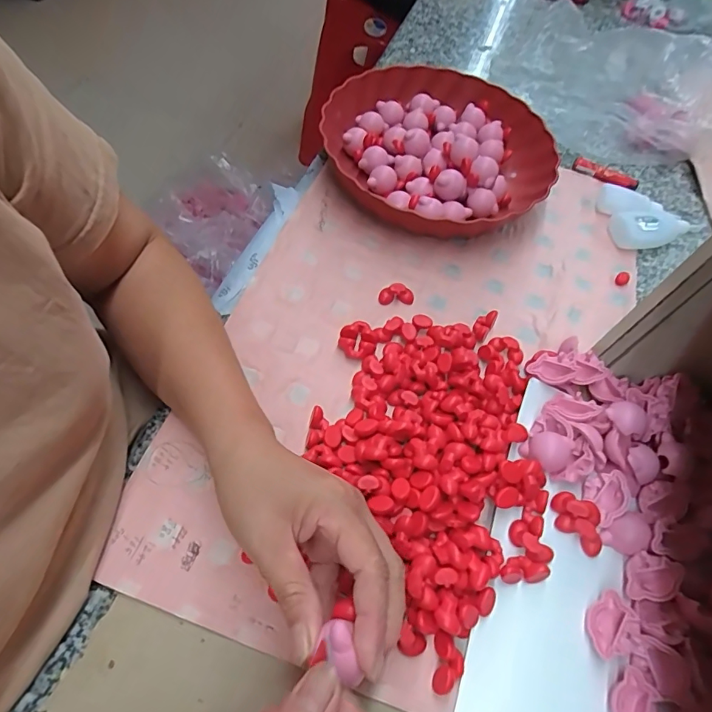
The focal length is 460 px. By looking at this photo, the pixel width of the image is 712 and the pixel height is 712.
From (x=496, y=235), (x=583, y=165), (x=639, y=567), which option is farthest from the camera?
(x=583, y=165)

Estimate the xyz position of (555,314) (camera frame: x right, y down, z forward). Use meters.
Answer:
(0.188, -0.039, 0.434)

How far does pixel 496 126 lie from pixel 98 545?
21.91 inches

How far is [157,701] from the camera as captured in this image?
264 mm

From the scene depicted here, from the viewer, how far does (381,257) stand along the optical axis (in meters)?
0.452

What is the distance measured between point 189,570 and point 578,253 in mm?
450

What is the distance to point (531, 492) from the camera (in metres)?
0.318

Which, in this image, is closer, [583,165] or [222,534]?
[222,534]

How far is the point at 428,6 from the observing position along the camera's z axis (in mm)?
750

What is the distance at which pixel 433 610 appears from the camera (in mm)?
284

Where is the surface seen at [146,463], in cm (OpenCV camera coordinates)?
(-15.0, 7.7, 32.9)

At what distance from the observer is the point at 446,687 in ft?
0.894

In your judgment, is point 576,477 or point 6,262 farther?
point 576,477

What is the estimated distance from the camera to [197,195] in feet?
4.101

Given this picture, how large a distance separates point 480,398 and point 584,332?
0.439 feet

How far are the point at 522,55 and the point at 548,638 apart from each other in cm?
72.8

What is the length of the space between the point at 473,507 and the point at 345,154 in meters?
0.394

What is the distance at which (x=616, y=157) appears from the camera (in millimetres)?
562

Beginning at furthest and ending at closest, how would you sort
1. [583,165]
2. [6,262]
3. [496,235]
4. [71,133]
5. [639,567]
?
1. [583,165]
2. [496,235]
3. [639,567]
4. [71,133]
5. [6,262]

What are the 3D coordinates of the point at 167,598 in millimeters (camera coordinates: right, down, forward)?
(-117, 151, 287)

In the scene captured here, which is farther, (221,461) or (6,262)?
(221,461)

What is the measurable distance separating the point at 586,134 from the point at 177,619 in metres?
0.640

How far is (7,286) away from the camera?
0.203 meters
